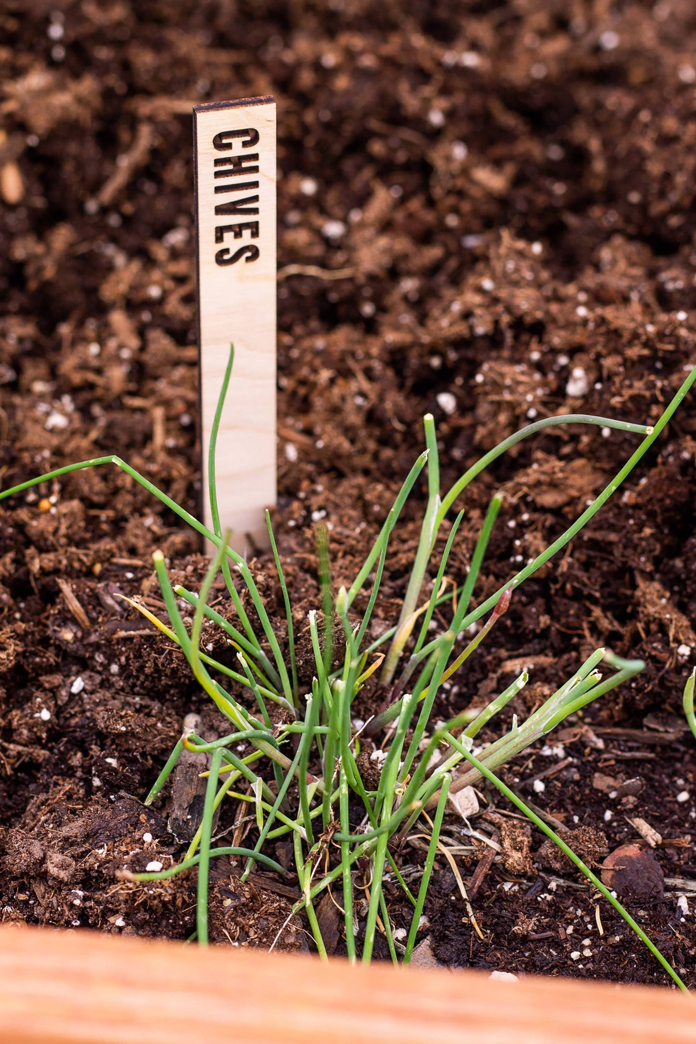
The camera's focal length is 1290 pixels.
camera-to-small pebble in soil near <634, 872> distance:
0.30 m
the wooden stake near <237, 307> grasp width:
0.02 m
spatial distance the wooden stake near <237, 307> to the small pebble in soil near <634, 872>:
0.16 m
